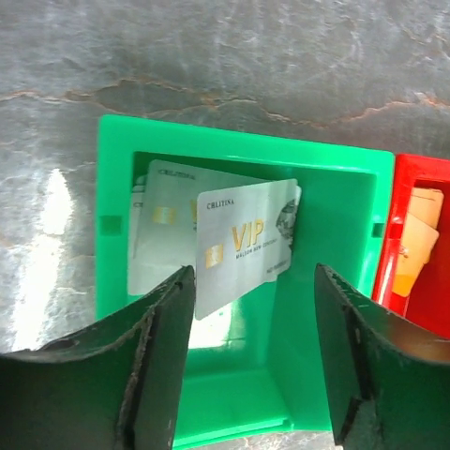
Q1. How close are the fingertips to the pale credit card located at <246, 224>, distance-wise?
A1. 4 centimetres

